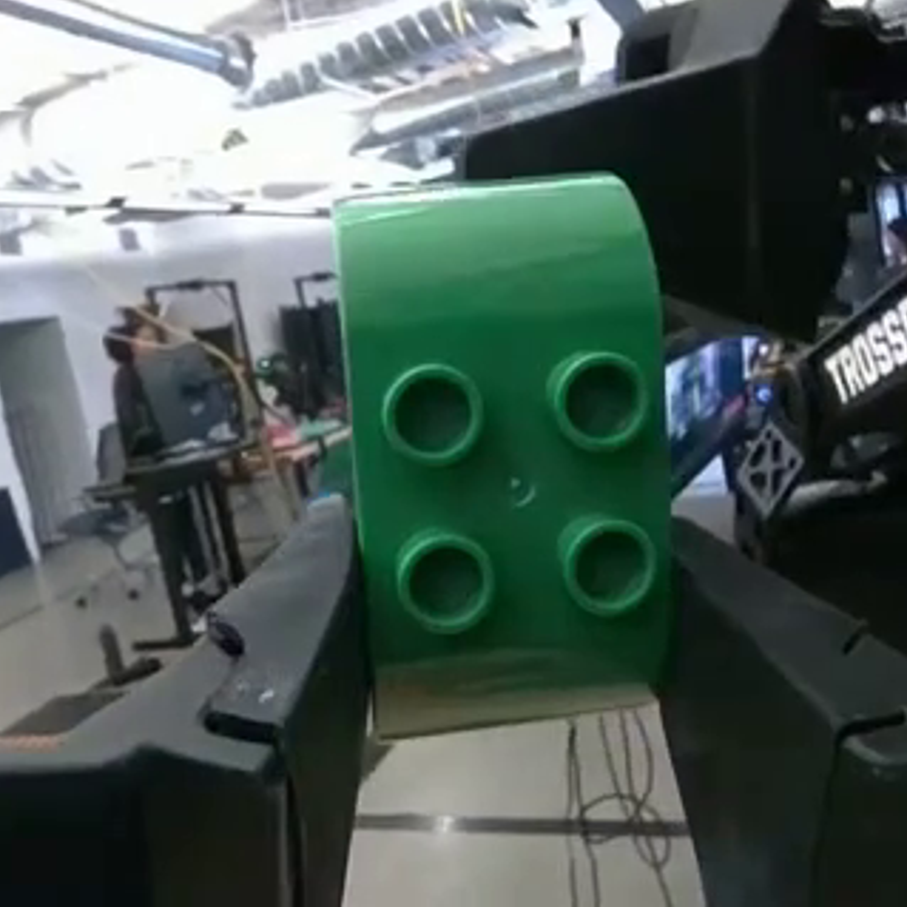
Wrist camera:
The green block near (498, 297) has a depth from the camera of 9 cm.
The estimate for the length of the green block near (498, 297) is 5 cm.
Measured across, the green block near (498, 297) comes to 3 cm.
